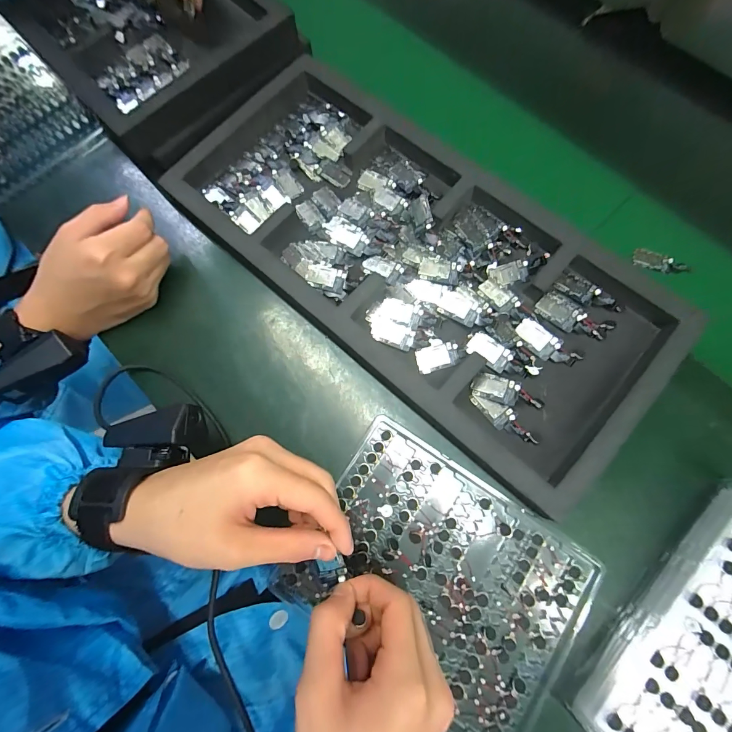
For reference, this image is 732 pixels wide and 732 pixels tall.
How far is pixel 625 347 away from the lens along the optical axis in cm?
31.7

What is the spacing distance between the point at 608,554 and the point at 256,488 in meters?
0.28

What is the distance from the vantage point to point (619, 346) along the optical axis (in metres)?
0.32

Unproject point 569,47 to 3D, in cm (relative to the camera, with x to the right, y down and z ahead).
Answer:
(29.0, -45.5, 50.9)

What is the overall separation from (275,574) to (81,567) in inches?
7.76

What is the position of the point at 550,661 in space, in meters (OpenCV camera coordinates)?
(0.141, 0.225, 0.272)

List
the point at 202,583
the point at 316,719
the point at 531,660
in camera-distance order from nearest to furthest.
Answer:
the point at 316,719 → the point at 531,660 → the point at 202,583

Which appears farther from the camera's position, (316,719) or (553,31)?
(553,31)

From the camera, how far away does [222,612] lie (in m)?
0.35

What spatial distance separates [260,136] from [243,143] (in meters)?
0.02

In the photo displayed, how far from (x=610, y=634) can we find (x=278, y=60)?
0.60m

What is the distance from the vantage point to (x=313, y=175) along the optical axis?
0.38 meters

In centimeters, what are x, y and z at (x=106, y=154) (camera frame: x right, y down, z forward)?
(-30.0, -24.4, 41.1)

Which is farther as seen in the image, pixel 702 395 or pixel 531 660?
pixel 702 395

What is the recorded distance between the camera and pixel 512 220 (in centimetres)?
34.8

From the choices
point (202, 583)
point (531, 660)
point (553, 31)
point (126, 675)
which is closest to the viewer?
point (126, 675)

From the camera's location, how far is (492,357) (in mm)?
318

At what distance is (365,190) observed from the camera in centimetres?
37.4

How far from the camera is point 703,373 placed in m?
0.32

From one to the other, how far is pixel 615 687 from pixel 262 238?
1.503ft

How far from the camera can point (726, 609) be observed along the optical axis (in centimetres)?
25.1

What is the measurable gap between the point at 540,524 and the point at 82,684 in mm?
328

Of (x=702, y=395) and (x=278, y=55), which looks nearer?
(x=702, y=395)
